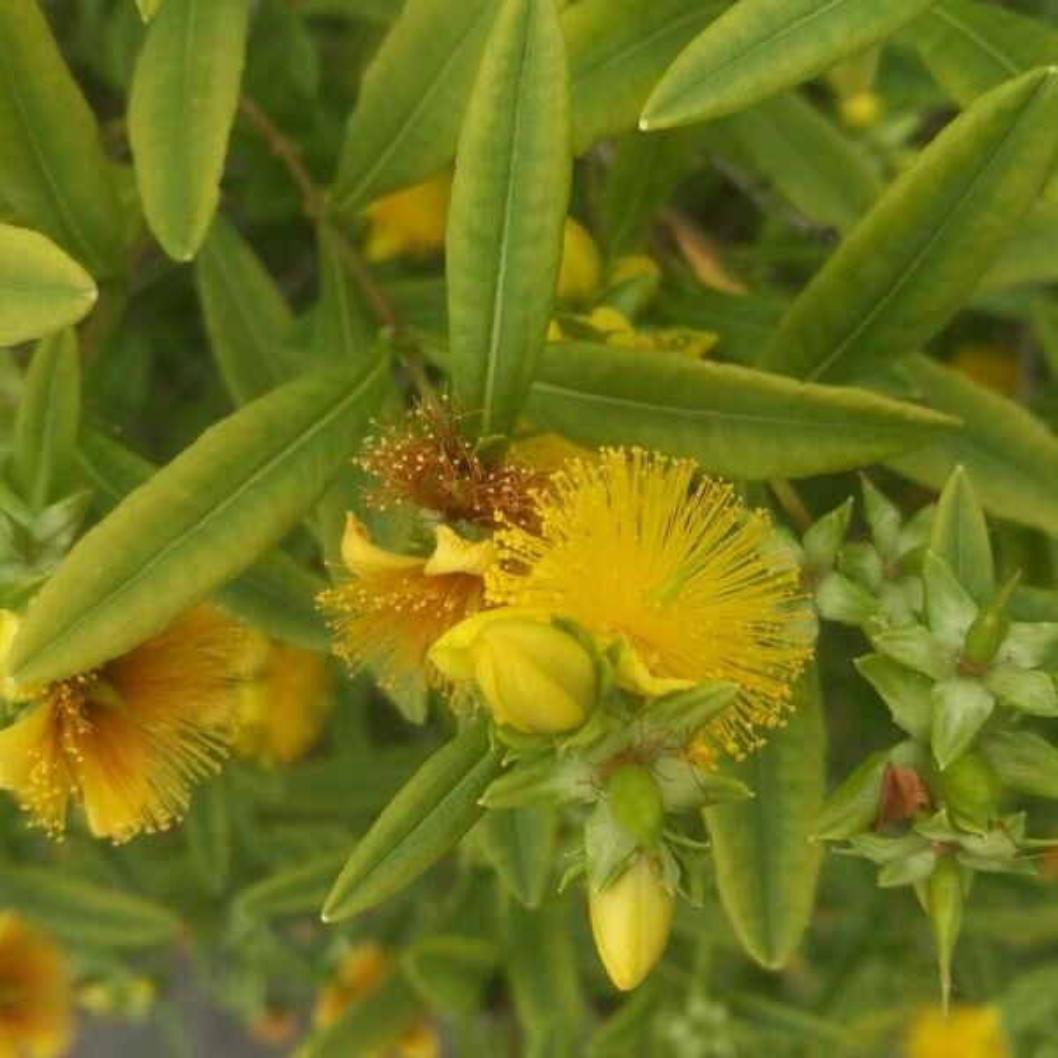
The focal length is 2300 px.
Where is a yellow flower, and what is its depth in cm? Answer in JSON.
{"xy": [663, 586], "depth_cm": 19.2}
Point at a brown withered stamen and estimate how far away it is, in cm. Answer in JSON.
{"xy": [448, 471], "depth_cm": 20.3}
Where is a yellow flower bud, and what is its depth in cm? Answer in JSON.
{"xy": [522, 669], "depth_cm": 17.3}
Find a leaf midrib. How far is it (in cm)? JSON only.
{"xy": [207, 517], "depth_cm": 19.7}
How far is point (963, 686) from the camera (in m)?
0.19
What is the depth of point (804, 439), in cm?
20.3
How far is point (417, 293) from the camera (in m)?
0.25
